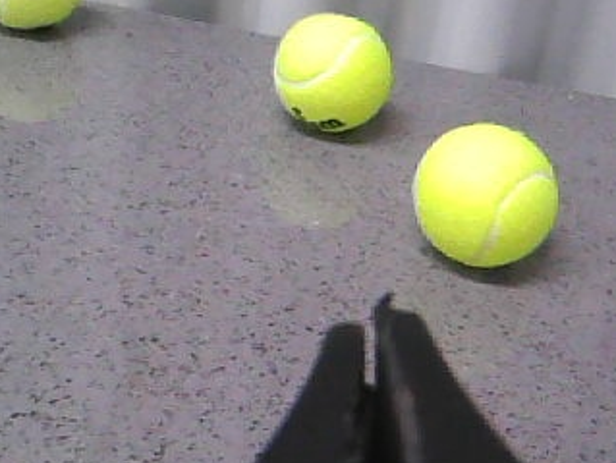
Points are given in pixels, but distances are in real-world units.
A straight line from the spot at (182, 448) to the spot at (360, 4) would be 16.4 in long.
From the lens, the spot at (271, 20) is about 26.5 in away.
The spot at (182, 448) has a depth from the camera of 13.1 in.
A string stretched from the spot at (114, 354) to the spot at (381, 321) would measure 10.5 in.
The spot at (114, 354) sits 14.4 in from the camera.
Between the spot at (418, 448) and the spot at (84, 182), the object deeper in the scene is the spot at (84, 182).
The spot at (381, 321) is at a depth of 4.5 in.
